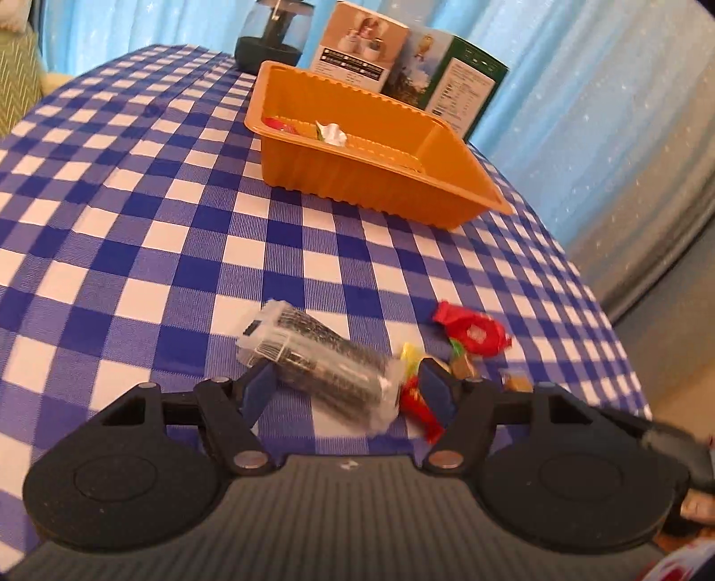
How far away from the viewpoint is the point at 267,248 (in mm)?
231

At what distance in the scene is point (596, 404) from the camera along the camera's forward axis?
260mm

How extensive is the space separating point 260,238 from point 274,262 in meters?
0.024

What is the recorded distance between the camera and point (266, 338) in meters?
0.160

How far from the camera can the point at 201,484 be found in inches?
1.94

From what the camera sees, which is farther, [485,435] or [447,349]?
[447,349]

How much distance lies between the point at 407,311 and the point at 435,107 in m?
0.405

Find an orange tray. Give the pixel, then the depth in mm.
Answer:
[371,187], 290 mm

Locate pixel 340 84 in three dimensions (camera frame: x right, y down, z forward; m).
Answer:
(-0.010, -0.252, 0.371)

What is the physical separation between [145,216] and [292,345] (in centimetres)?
14.6

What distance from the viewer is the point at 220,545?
3.6 cm

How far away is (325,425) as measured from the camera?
6.35 inches

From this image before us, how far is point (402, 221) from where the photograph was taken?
32.9 cm

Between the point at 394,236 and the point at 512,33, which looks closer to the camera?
the point at 394,236

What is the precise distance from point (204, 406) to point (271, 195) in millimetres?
224

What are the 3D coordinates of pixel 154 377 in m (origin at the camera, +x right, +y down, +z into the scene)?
(-0.095, 0.047, 0.139)

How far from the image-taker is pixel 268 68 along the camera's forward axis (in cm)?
31.7

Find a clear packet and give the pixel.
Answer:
(312, 357)
